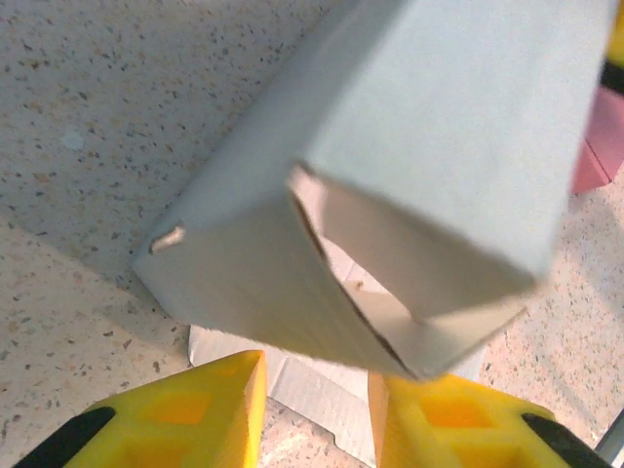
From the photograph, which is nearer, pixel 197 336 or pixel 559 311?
pixel 197 336

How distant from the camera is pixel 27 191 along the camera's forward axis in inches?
5.44

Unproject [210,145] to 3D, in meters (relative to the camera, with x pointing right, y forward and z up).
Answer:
(-0.047, 0.174, 0.040)

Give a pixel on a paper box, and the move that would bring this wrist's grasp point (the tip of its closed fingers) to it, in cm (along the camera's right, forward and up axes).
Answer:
(429, 136), offset (1.4, -4.3, 4.7)

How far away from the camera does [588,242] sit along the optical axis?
30.9 centimetres

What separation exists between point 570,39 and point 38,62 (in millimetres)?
176

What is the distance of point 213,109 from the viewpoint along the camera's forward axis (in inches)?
7.00

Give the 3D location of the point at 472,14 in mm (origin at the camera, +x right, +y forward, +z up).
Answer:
(25, 59, 34)

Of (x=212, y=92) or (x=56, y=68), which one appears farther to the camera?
(x=212, y=92)

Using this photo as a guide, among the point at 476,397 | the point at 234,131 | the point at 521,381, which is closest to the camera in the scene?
the point at 476,397

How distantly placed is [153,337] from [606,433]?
321 mm

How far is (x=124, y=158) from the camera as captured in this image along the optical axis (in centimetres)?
15.6

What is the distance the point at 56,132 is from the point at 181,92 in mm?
54

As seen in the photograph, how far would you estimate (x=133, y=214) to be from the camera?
0.503ft

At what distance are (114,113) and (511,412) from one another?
0.169 meters

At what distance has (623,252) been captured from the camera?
0.332m

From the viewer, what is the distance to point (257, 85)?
0.191 m

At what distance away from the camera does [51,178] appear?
14.2cm
